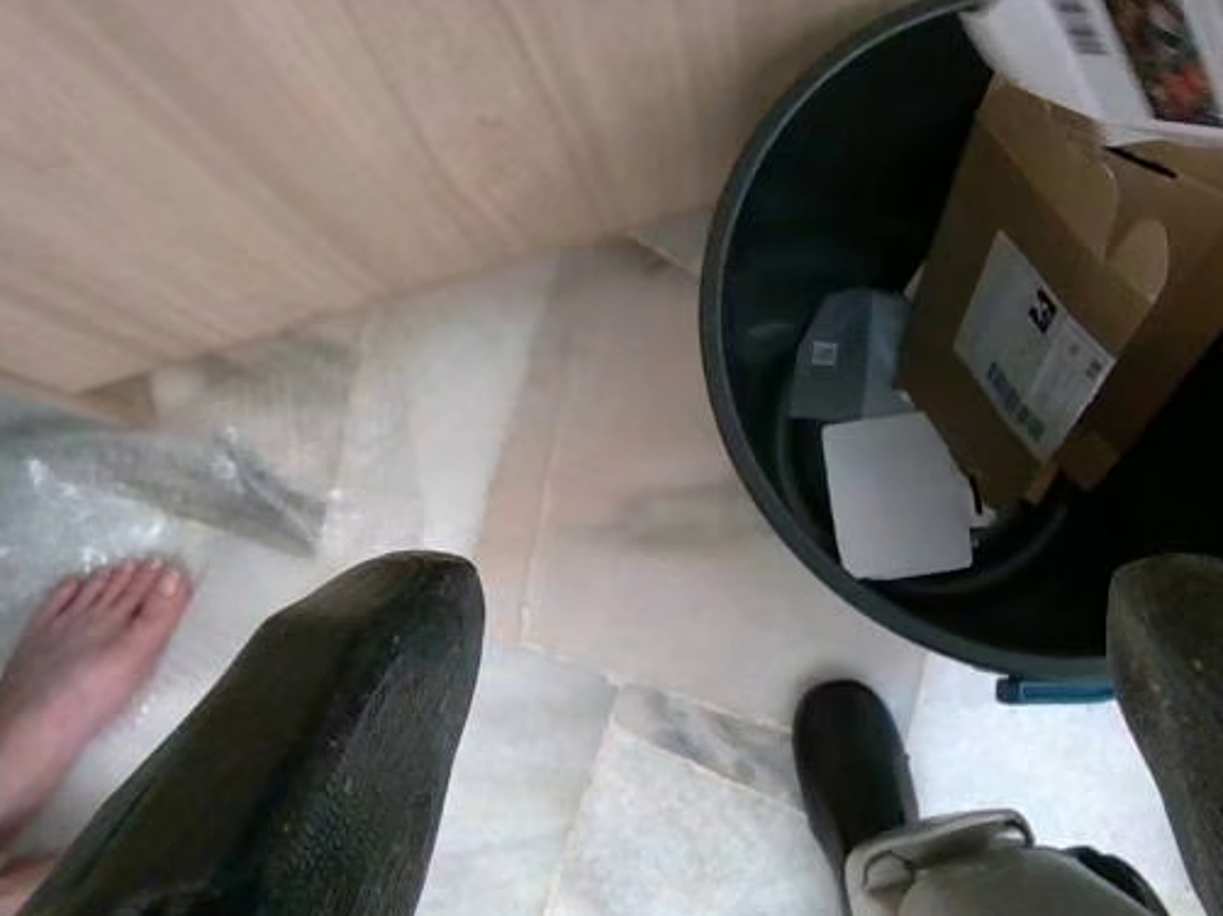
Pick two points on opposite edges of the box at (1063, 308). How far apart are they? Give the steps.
Physical size ~ 14.9 cm
Edges: (927, 263), (1202, 355)
Size in the image = sqrt((1202 - 927)**2 + (355 - 263)**2) = 290 px
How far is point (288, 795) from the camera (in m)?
0.060
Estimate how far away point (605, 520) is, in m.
0.659
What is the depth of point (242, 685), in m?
0.069
